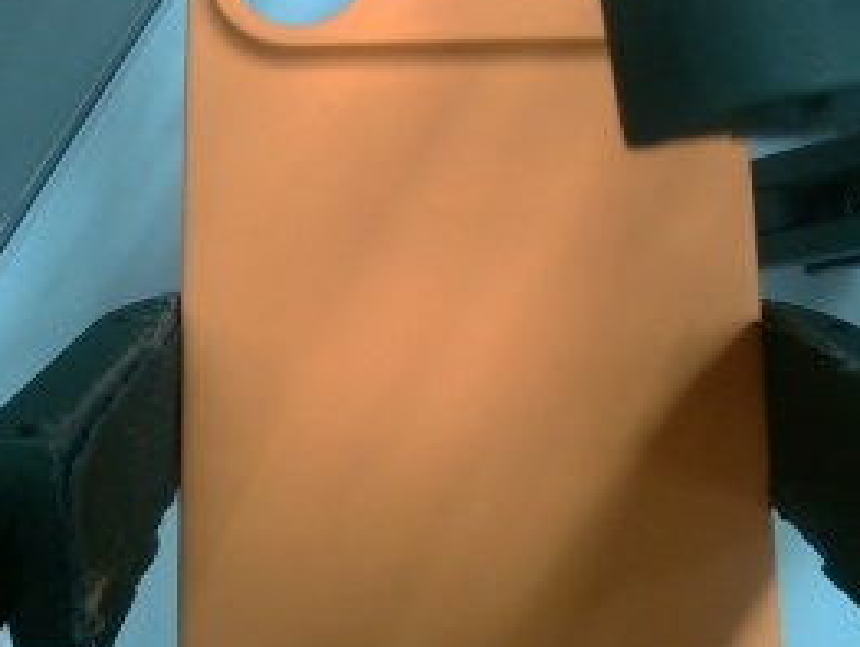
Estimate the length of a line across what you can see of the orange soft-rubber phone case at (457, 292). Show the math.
Actual span ~ 6.6 cm
Edges: (182, 292), (756, 292)
Apparent span = 756 - 182 = 574 px
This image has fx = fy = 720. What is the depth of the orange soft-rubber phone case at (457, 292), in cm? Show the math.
Depth = focal length * actual span / apparent span = 720 * 6.6 / 574 = 8.3 cm
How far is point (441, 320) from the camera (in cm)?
8.1
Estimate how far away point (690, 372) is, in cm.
8.1
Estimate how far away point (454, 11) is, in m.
0.085
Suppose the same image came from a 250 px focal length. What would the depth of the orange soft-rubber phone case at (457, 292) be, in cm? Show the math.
Depth = focal length * actual span / apparent span = 250 * 6.6 / 574 = 2.9 cm
